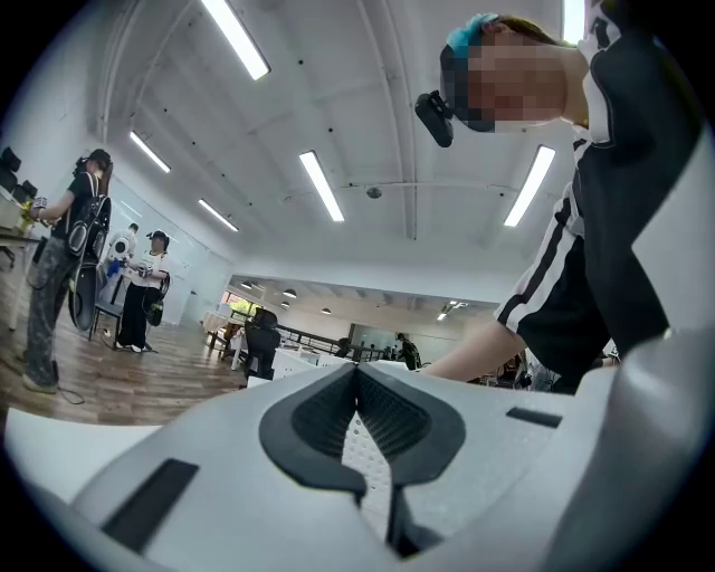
depth of the spot at pixel x=220, y=234
Options: 1.25 m | 4.22 m | 2.30 m
-> 4.22 m
Report the depth value at the spot at pixel x=387, y=293.
Options: 0.88 m | 0.45 m | 1.71 m | 3.31 m
-> 3.31 m
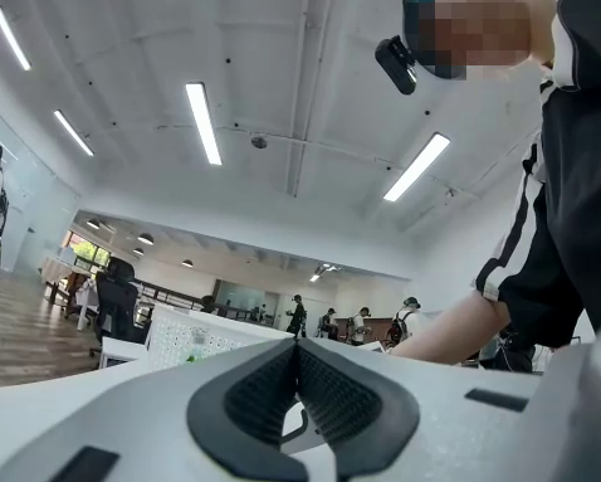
depth of the spot at pixel x=142, y=112
Options: 0.29 m | 1.21 m | 2.45 m | 0.59 m
-> 2.45 m
Report the depth value at the spot at pixel x=142, y=140.
Options: 28.36 m | 6.41 m | 13.48 m | 3.05 m
-> 3.05 m
